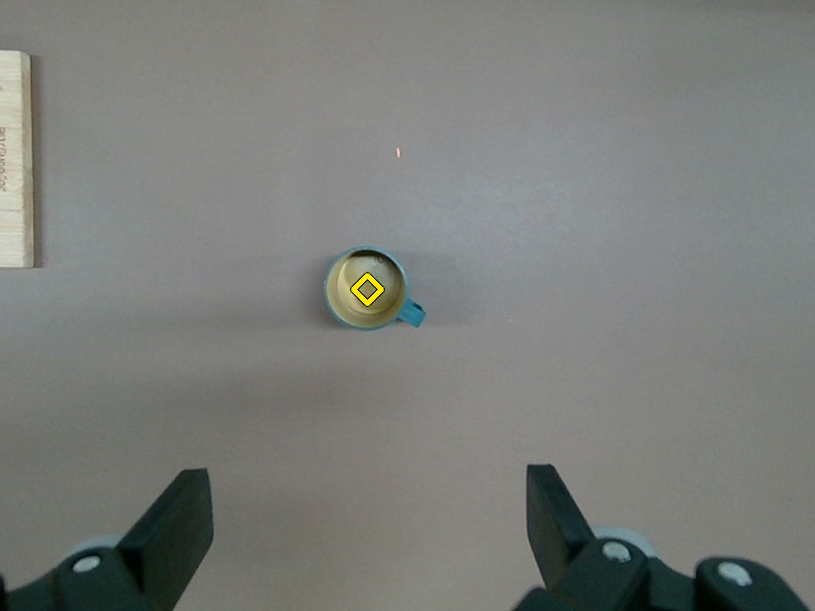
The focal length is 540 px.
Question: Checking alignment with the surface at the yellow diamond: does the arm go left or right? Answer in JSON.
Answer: {"estimate": "left"}

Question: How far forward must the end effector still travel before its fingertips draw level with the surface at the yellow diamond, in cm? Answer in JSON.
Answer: {"estimate_cm": 42.7}

